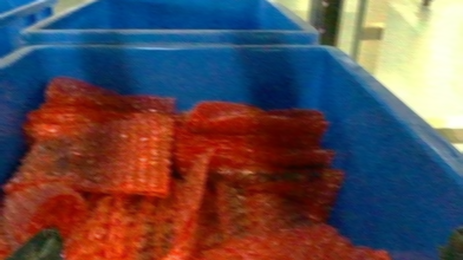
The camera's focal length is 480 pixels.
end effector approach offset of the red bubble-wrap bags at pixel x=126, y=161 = 25.7 centimetres
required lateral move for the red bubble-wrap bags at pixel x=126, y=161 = left
